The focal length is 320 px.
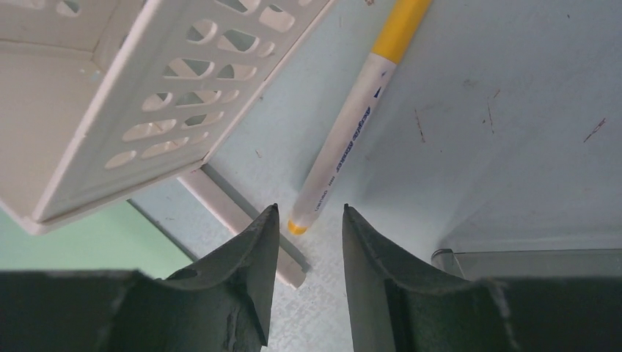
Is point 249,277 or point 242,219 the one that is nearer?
point 249,277

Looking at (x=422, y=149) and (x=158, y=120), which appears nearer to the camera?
(x=158, y=120)

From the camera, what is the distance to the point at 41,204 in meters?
0.085

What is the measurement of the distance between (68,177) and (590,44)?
0.179 meters

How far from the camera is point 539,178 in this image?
0.134m

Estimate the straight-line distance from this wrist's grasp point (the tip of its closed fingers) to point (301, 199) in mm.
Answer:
9

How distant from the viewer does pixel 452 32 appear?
4.99 inches

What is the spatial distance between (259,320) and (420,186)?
0.094m

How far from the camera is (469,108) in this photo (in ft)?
0.436

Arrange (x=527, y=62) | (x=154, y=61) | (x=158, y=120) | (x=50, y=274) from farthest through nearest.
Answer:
(x=527, y=62) → (x=158, y=120) → (x=154, y=61) → (x=50, y=274)

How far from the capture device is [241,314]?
6.8 cm

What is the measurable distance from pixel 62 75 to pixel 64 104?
21mm

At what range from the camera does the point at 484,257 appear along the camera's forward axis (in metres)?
0.144

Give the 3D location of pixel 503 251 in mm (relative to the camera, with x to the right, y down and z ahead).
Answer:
(88, 35, 146)

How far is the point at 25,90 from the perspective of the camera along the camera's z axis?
12.1cm

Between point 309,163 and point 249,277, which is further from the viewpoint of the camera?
point 309,163

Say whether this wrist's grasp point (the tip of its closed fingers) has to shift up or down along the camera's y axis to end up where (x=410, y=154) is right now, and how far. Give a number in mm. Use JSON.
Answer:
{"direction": "up", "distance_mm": 27}

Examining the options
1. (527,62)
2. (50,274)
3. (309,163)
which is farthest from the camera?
(309,163)

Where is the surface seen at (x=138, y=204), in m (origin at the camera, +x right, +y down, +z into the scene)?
(-0.107, 0.017, 0.191)

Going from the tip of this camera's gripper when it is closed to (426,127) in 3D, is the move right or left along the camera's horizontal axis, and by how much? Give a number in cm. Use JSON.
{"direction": "right", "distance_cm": 5.1}

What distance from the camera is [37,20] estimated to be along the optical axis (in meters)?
0.134

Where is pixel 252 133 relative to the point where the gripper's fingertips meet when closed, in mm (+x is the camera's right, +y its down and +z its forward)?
(-29, -38, 11)

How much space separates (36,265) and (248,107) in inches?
8.40

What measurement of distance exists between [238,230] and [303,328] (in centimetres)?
7.4

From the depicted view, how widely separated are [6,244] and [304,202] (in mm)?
238

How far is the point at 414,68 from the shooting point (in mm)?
134

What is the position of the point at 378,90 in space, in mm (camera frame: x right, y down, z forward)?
(27, -36, 133)
